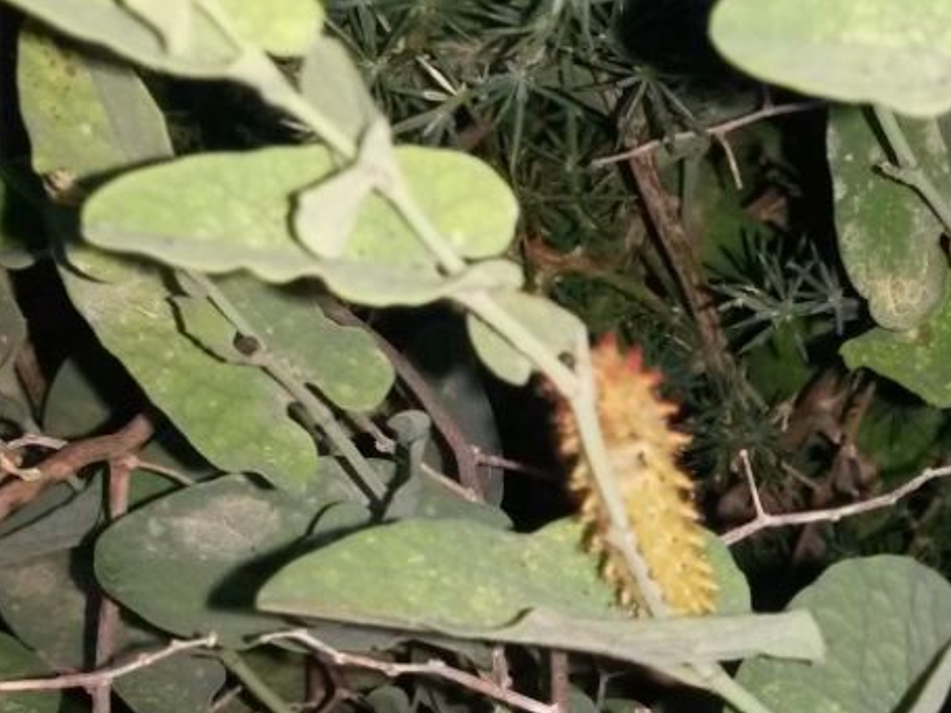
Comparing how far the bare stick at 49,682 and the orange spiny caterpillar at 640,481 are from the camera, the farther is the bare stick.
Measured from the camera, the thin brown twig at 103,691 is 36.3 cm away.
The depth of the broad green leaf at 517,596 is 27.9 cm.
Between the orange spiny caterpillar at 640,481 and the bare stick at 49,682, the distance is 9.9 cm.
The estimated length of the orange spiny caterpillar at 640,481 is 2.8 cm.
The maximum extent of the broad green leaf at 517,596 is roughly 5.2 cm.
